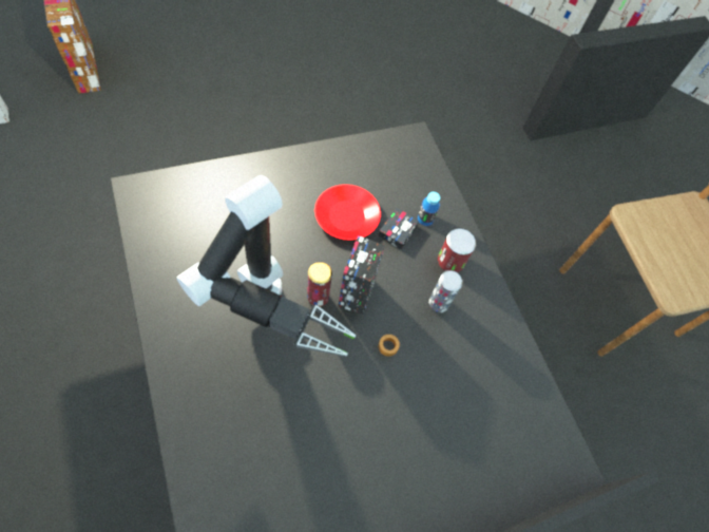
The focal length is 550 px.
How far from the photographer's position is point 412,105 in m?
2.67

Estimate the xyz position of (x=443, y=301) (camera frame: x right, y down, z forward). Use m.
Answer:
(0.215, 0.085, 1.306)

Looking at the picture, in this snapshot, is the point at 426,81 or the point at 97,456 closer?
the point at 97,456

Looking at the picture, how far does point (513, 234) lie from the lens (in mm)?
2361

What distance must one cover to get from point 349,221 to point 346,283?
28.3cm

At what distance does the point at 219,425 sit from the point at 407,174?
835 mm

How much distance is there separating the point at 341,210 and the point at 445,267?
32.0 centimetres

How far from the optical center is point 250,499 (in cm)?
113.0

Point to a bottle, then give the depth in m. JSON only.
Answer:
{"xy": [428, 209], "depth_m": 1.423}

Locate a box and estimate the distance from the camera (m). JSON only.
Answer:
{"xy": [398, 228], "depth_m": 1.440}

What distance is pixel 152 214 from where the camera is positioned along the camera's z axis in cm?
142.3

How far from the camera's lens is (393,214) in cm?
145.9

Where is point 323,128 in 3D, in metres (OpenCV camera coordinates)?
(-0.141, -0.636, 2.539)

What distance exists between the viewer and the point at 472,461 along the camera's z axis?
120.2 cm

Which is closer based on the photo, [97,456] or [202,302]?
[202,302]

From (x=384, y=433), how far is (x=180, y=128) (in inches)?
70.08

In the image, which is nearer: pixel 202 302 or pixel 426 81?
pixel 202 302

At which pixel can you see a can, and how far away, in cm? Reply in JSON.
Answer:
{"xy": [445, 291], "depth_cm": 126.5}

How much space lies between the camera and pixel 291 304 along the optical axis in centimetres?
107.4

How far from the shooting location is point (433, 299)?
133.7 centimetres
